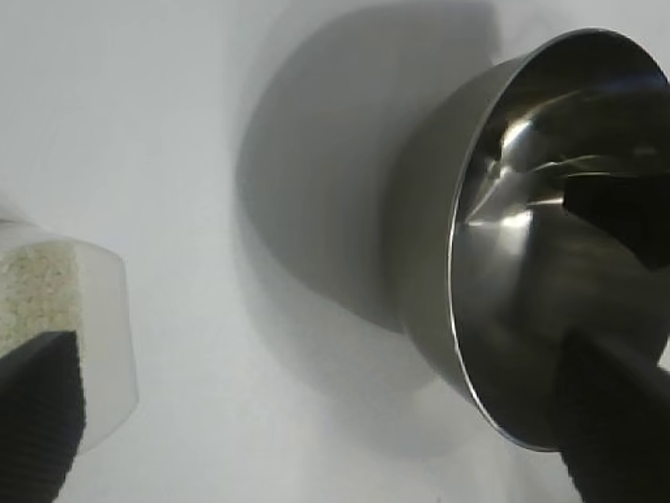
Input: What's the camera depth reading for the point at [13, 45]? Report lengths in cm.
Output: about 26.7 centimetres
Input: Please tell me the depth of the point at [312, 32] as seen from the camera. Report lengths in cm.
Output: about 34.7 centimetres
Input: 20 centimetres: is the point at [610, 427] farther than that from the camera?
Output: no
Input: Distance of the point at [297, 79] from the lens? Report lengths in cm.
Output: about 34.1 centimetres
Input: Quick one: the point at [668, 29] or the point at [361, 114], which is farther out from the camera?
Output: the point at [668, 29]
